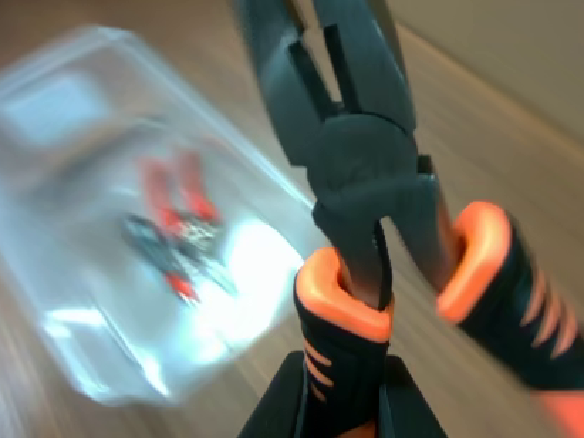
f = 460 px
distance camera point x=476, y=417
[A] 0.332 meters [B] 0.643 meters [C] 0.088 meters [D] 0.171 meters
A
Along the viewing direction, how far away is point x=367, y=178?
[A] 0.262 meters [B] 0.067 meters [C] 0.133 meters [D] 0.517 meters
B
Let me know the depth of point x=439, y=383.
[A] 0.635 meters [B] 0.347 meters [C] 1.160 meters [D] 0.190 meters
B
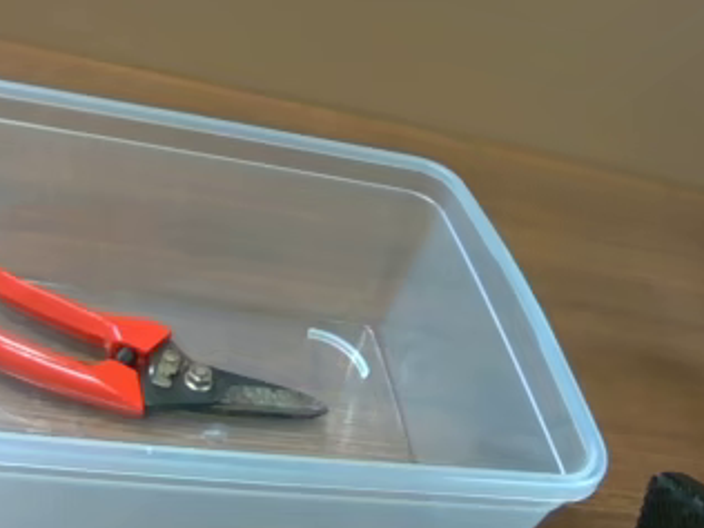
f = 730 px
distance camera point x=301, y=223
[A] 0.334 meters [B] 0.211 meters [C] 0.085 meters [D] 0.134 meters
A
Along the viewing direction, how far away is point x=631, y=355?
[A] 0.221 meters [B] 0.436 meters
B
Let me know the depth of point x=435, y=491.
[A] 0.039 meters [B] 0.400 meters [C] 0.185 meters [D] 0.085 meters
C
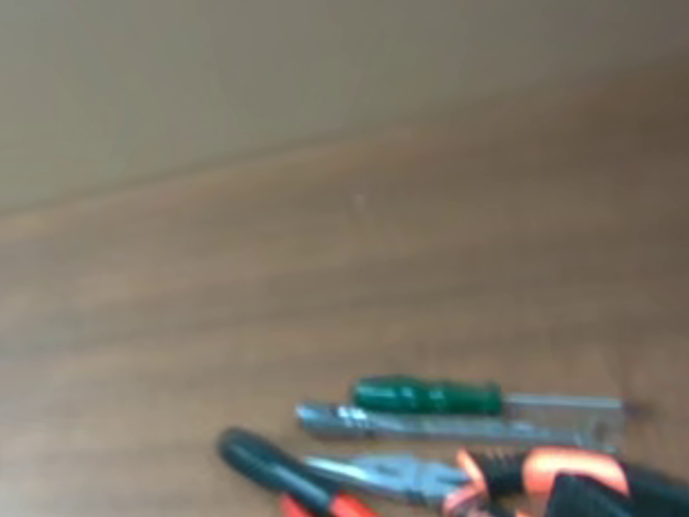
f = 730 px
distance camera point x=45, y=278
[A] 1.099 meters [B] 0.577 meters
B
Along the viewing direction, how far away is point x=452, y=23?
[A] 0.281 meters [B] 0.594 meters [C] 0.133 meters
B
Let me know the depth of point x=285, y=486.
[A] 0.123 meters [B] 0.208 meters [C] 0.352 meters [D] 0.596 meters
C
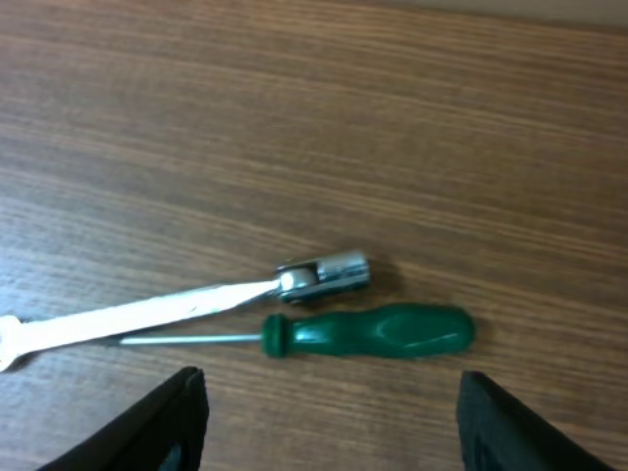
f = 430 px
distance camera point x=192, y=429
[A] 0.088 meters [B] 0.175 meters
A
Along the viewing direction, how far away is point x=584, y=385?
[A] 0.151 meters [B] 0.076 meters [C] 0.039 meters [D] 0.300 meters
A
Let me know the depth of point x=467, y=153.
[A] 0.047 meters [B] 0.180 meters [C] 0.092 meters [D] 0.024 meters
B
